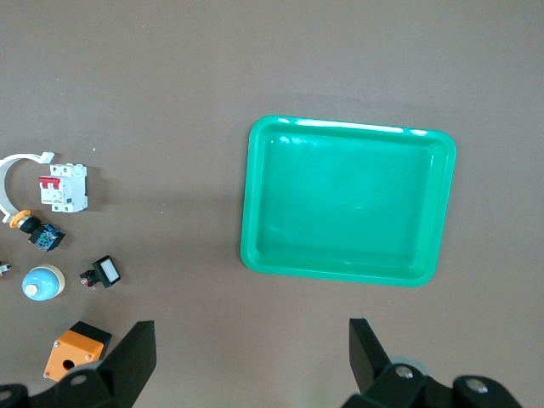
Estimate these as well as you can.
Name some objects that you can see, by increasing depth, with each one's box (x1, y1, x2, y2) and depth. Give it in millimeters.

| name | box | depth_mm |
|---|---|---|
| white circuit breaker | [39, 163, 88, 212] | 521 |
| green plastic tray | [241, 116, 456, 286] | 567 |
| orange box | [43, 322, 111, 381] | 571 |
| blue round button | [22, 265, 65, 301] | 578 |
| white curved plastic part | [0, 152, 54, 224] | 580 |

